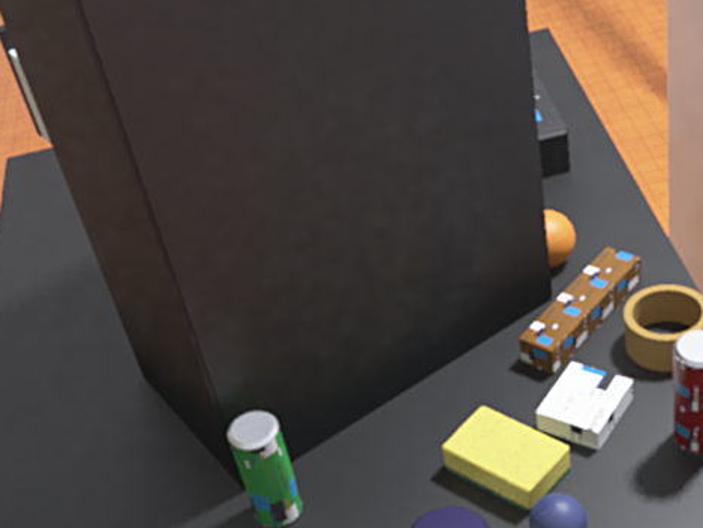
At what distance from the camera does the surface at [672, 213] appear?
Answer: About 231 cm.
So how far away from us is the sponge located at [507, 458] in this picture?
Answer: About 130 cm.
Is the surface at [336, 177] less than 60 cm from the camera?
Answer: No.
